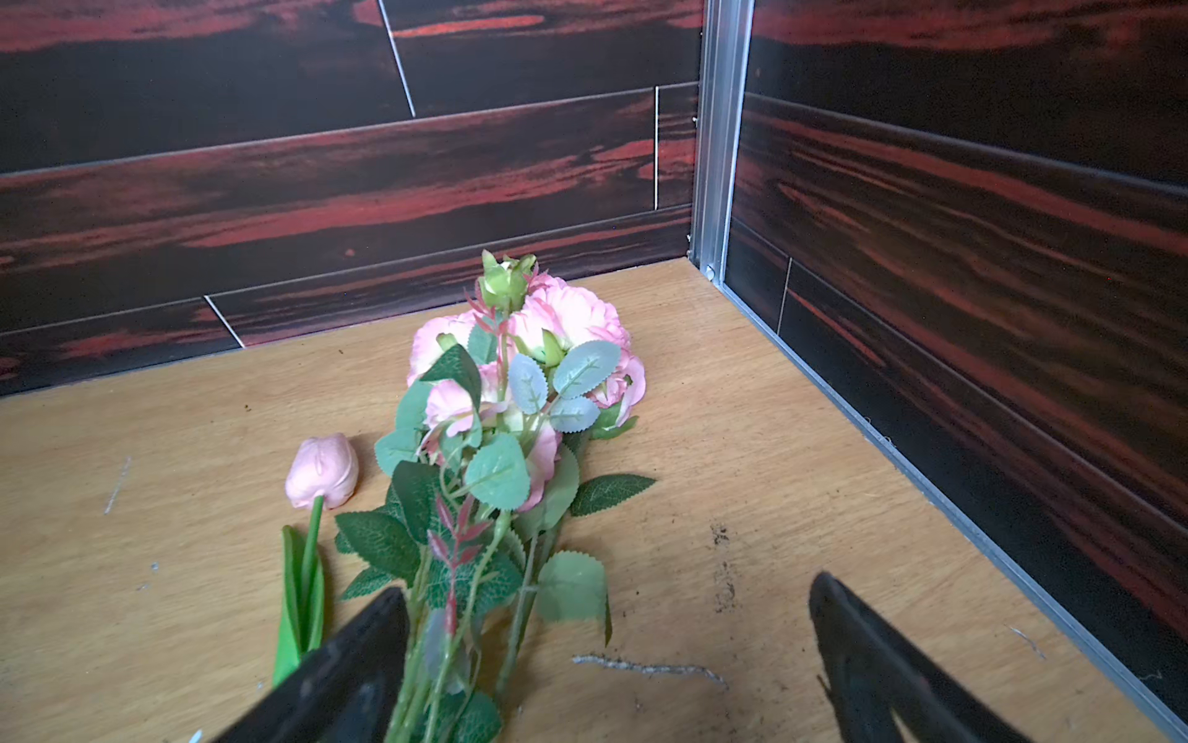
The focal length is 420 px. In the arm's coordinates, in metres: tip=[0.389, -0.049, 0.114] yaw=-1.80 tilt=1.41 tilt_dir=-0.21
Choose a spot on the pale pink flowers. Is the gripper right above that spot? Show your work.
Pale pink flowers: pixel (565, 322)
Where the gripper would land: below the picture
Gap right in the picture ≈ -0.022 m
Gap up in the picture ≈ 0.142 m
Picture right, in the arm's axes = (cos(yaw), sin(yaw)) = (cos(-1.80), sin(-1.80)) = (-0.227, -0.974)
Picture up, in the arm's axes = (-sin(yaw), cos(yaw)) = (0.974, -0.227)
Move = gap right × picture right + gap up × picture up = -0.022 × (-0.227, -0.974) + 0.142 × (0.974, -0.227) = (0.143, -0.011) m
Target = tip + move = (0.389, -0.049) + (0.143, -0.011) = (0.532, -0.060) m
Distance to move = √(0.143² + (-0.011)²) = 0.143 m
Lined up (within 0.02 m)? 0.143 ≥ 0.02, so no
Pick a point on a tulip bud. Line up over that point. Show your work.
Tulip bud: pixel (322, 471)
Where the gripper would land: below the picture
Gap right in the picture ≈ -0.173 m
Gap up in the picture ≈ 0.116 m
Picture right, in the arm's axes = (cos(yaw), sin(yaw)) = (cos(-1.80), sin(-1.80)) = (-0.227, -0.974)
Picture up, in the arm's axes = (-sin(yaw), cos(yaw)) = (0.974, -0.227)
Move = gap right × picture right + gap up × picture up = -0.173 × (-0.227, -0.974) + 0.116 × (0.974, -0.227) = (0.152, 0.142) m
Target = tip + move = (0.389, -0.049) + (0.152, 0.142) = (0.541, 0.093) m
Distance to move = √(0.152² + 0.142²) = 0.208 m
Lined up before the move (within 0.02 m)? 0.208 ≥ 0.02, so no
